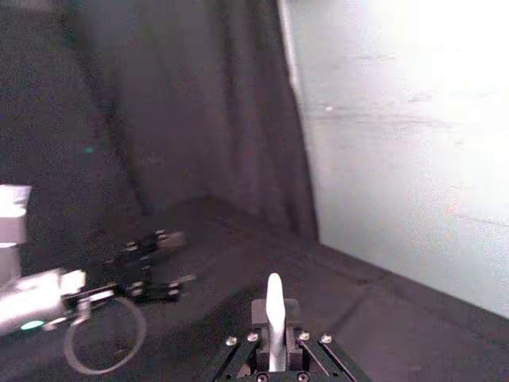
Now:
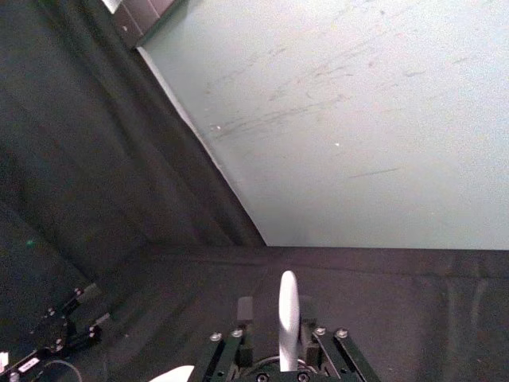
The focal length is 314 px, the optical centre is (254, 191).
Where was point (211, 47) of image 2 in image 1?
[368, 19]
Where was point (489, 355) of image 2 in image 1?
out of view
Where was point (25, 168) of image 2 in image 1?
[126, 78]
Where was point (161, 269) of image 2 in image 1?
[227, 232]
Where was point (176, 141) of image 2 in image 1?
[277, 105]
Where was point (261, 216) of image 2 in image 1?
[328, 213]
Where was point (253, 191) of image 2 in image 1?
[333, 186]
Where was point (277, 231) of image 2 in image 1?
[337, 235]
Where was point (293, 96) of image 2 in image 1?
[439, 107]
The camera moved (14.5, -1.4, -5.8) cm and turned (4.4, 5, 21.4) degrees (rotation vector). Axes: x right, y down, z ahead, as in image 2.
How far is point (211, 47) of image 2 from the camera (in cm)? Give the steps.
Same point in image 1: (368, 19)
Lens distortion: small
Without the rotation = (368, 19) rotated by (-4.4, -5, -21.4) degrees = (273, 29)
Parallax in x = 273 - 211 = 62 px
Pixels from centre = 273 - 254 = 19 px
Depth = (focal length * move right - pixels from centre * move ahead) / parallax = (314 * 14.5 - 19 * (-5.8)) / 62 = (4553 - (-110.2)) / 62 = 4663.2 / 62 = 75.2 cm
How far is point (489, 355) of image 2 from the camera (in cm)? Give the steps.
Same point in image 1: out of view, so can't triangulate
Depth by eye ~ 25.9 cm
